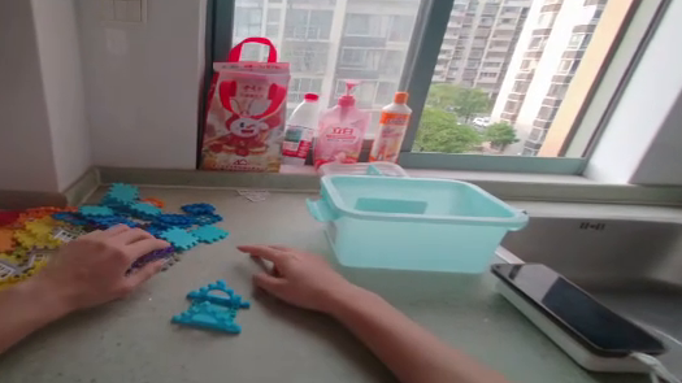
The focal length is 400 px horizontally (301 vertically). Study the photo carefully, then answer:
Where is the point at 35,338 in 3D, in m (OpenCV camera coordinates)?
(-0.299, 0.197, 0.349)

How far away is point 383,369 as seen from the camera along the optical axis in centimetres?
41.5

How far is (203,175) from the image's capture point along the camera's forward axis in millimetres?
815

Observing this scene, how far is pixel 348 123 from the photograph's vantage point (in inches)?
34.20

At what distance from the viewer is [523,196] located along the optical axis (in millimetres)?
1173

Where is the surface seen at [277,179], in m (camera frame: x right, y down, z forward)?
(-0.132, -0.032, 0.839)

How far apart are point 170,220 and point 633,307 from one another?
36.78 inches

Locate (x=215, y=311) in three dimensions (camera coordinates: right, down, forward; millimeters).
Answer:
(-128, 163, 405)

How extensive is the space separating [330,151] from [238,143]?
212mm

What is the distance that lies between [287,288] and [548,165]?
0.946 meters

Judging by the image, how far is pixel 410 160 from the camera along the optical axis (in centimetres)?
123.5

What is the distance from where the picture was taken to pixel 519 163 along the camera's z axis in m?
1.218

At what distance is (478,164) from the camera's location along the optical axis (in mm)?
1216

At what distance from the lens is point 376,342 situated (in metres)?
0.406

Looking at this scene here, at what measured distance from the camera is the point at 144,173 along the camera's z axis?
0.778 m
